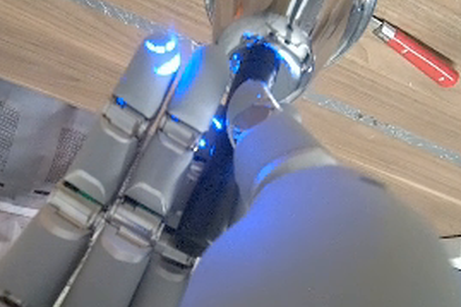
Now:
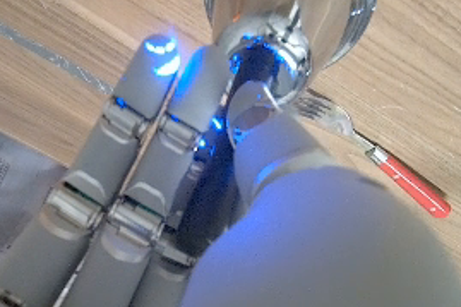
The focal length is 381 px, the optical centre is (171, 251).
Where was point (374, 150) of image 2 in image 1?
[381, 26]
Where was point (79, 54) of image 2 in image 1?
out of view
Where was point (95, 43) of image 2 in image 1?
out of view
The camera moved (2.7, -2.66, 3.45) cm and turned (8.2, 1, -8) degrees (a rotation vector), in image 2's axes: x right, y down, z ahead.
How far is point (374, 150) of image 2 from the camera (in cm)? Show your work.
In image 1: (381, 26)
Lens distortion: small, but non-square pixels can throw off triangulation
Depth ≈ 33.5 cm
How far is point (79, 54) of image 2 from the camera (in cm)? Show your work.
In image 1: out of view, so can't triangulate
Depth ≈ 38.0 cm
